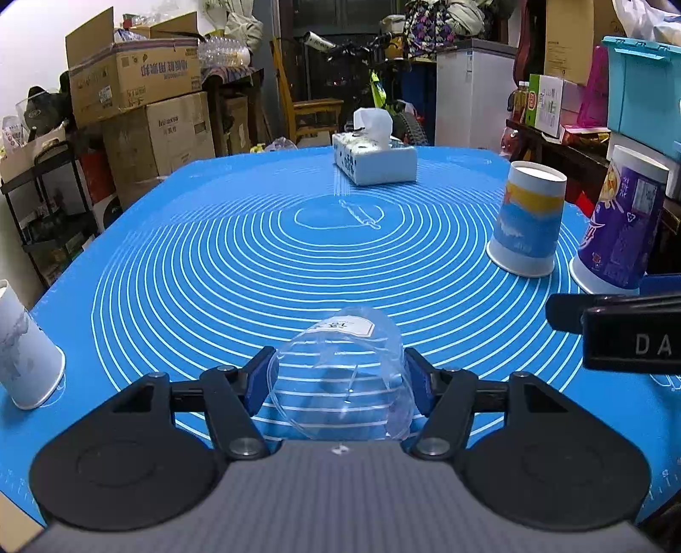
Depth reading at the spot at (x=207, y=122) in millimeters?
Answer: about 1107 mm
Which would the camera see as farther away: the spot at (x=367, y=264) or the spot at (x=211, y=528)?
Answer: the spot at (x=367, y=264)
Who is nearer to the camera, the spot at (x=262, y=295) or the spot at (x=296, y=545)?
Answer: the spot at (x=296, y=545)
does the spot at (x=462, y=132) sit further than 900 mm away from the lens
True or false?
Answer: true
